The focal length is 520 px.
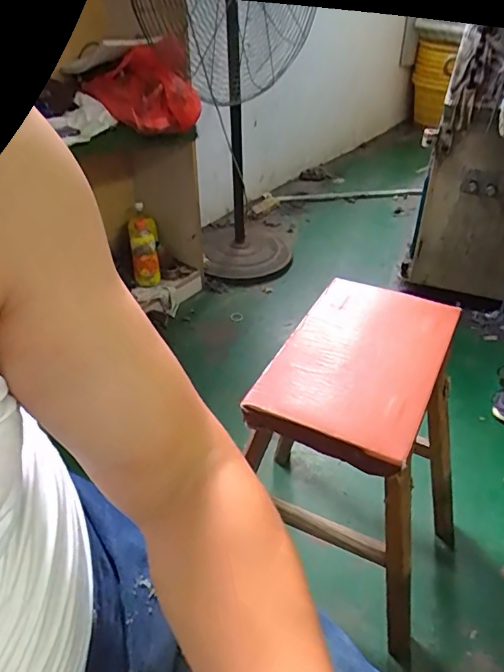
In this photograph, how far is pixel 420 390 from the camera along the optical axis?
712 millimetres

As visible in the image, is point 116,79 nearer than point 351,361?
No

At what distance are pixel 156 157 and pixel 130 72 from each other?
11.21 inches

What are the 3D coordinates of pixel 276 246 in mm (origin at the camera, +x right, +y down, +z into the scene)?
(101, -369, 2123)

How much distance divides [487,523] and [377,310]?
58.7 centimetres

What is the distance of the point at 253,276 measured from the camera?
6.463ft

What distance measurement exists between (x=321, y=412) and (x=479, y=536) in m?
0.656

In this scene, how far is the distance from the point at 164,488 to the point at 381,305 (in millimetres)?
623

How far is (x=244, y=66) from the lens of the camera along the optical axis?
5.589 feet

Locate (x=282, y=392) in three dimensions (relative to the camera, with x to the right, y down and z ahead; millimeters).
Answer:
(42, 78, 711)

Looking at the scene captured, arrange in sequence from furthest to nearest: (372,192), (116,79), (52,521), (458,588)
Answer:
(372,192) > (116,79) > (458,588) > (52,521)

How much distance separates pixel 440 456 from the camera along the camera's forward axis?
0.966 metres

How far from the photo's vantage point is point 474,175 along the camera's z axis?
1.593 metres

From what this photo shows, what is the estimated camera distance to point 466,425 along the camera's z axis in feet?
4.412

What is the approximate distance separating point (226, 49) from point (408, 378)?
1.388 metres

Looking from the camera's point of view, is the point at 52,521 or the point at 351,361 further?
the point at 351,361

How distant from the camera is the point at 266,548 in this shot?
11.43 inches

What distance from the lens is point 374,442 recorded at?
62.6cm

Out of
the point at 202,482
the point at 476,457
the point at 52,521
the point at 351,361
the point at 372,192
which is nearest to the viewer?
the point at 202,482

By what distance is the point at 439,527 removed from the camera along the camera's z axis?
1119mm

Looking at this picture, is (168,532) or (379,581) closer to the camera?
(168,532)

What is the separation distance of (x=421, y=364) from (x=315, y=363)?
6.09 inches

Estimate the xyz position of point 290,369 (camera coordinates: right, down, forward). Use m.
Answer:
(0.056, 0.050, 0.755)
